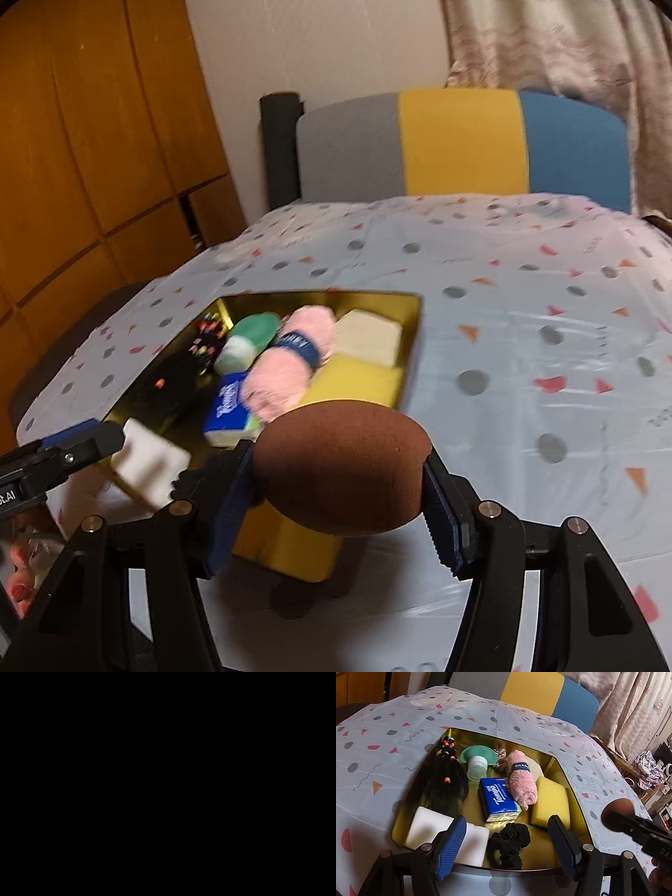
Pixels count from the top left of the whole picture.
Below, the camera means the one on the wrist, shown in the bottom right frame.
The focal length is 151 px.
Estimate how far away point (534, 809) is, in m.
0.245
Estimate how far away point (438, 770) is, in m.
0.201
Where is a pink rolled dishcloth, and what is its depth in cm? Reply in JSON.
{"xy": [522, 783], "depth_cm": 23.9}
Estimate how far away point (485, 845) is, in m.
0.174
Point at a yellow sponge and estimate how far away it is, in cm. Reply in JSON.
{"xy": [550, 802], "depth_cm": 25.8}
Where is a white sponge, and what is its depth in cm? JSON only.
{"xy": [429, 827], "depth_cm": 15.6}
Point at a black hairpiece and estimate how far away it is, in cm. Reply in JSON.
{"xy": [446, 784], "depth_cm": 19.2}
